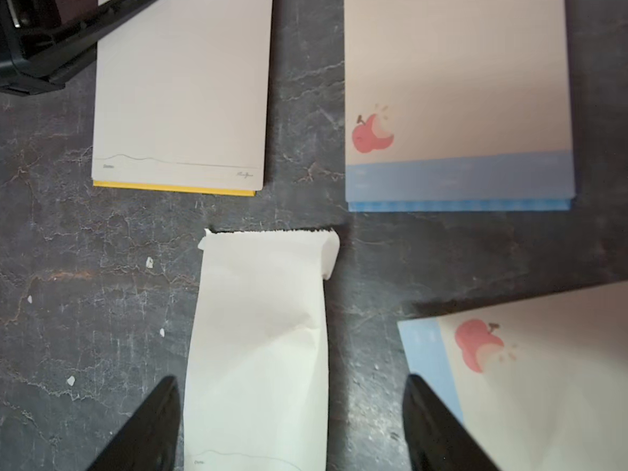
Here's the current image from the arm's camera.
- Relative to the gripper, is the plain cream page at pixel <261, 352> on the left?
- yep
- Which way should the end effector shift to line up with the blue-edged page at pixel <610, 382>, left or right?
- right
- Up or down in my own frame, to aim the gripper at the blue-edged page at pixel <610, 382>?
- down
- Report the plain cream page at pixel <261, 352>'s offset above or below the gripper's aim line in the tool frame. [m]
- 0.08m down
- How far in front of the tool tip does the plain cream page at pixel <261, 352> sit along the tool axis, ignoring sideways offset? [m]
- 0.08m
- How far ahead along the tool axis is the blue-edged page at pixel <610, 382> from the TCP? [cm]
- 3cm
